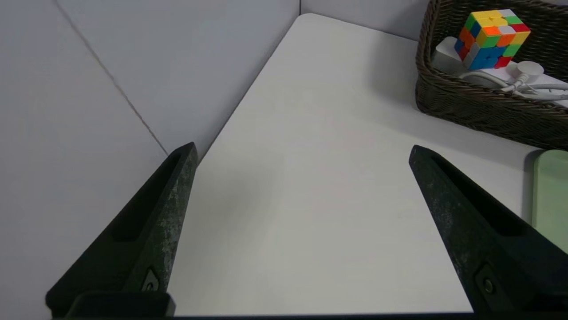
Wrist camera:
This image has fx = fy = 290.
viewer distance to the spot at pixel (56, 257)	25.9 cm.
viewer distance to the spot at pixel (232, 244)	35.1 cm.
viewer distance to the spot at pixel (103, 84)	23.6 cm.
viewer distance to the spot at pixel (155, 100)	29.9 cm.
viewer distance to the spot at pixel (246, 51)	43.8 cm.
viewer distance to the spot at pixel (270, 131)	43.1 cm.
